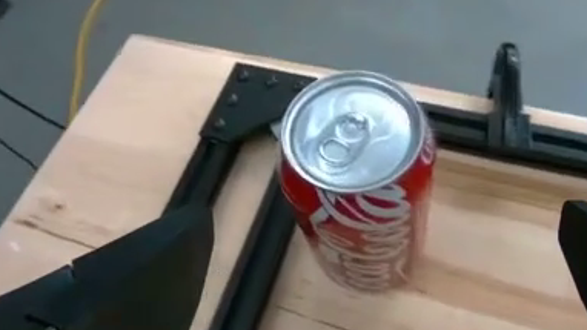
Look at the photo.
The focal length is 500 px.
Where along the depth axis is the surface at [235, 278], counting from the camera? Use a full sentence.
From where the picture was taken, the surface at [235, 278] is about 28.1 centimeters away.
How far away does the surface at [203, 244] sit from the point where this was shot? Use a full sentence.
In this image, the depth of the surface at [203, 244] is roughly 10.5 centimeters.
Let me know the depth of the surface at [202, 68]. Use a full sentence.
The camera's distance to the surface at [202, 68] comes out to 38.3 centimeters.
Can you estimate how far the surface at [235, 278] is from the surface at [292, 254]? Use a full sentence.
The 3D distance between the surface at [292, 254] and the surface at [235, 278] comes to 3.8 centimeters.
